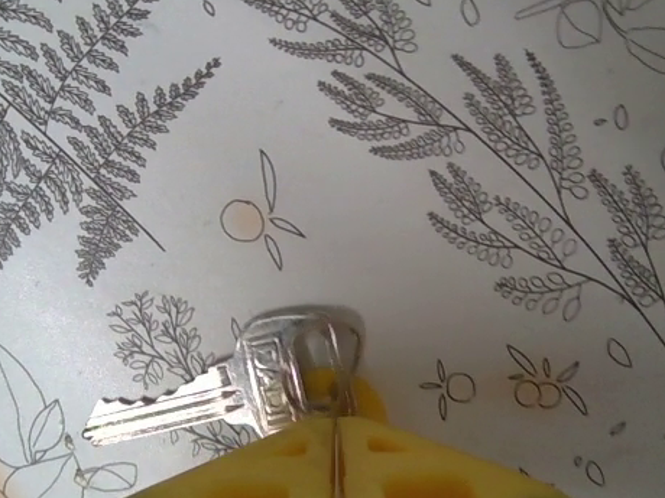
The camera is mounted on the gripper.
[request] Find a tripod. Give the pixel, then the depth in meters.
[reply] I can't see the tripod here.
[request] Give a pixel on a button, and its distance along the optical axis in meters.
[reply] I don't see the button anywhere in the frame.
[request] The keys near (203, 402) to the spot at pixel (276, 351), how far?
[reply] The Euclidean distance from the keys near (203, 402) to the spot at pixel (276, 351) measures 0.018 metres.
